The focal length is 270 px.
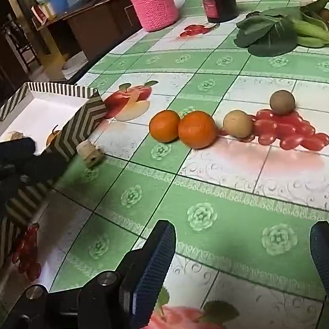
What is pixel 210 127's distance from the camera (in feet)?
0.705

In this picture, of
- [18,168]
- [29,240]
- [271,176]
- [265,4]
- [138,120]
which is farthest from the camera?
[265,4]

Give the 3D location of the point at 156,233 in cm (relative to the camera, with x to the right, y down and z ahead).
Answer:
(-0.4, 2.8, 10.9)

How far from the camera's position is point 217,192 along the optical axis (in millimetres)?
195

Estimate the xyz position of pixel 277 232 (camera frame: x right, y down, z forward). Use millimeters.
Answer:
(71, 45, 156)

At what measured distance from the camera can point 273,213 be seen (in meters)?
0.166

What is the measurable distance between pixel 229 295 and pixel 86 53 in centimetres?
183.5

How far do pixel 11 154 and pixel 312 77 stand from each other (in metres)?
0.298

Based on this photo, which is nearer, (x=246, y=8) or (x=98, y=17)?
(x=246, y=8)

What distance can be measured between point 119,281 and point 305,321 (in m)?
0.107

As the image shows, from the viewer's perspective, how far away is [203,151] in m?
0.227

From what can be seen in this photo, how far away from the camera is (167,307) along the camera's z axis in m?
0.154

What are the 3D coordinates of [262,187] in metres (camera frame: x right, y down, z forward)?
(0.069, 0.017, 0.181)

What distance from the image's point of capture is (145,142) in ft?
0.871

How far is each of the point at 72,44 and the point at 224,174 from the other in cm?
216.8

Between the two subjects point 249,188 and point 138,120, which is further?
point 138,120

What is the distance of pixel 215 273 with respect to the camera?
0.515 feet

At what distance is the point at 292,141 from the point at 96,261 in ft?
0.599

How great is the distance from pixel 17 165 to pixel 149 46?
1.146 feet

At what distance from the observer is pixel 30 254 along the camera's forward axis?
23.4 cm

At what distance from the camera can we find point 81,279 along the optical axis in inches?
7.60

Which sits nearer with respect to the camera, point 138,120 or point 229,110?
point 229,110

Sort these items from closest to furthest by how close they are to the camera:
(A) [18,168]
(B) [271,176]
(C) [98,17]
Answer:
(A) [18,168], (B) [271,176], (C) [98,17]
